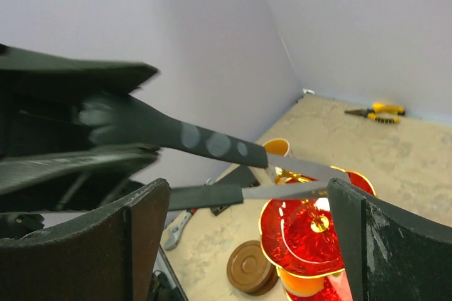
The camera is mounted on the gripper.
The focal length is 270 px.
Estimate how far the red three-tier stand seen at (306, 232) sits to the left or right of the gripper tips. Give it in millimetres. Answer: right by 73 mm
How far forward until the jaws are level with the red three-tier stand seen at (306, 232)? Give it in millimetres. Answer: 60 mm
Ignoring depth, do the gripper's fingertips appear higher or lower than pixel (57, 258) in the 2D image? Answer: higher
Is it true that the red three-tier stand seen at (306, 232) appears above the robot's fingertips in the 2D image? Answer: no
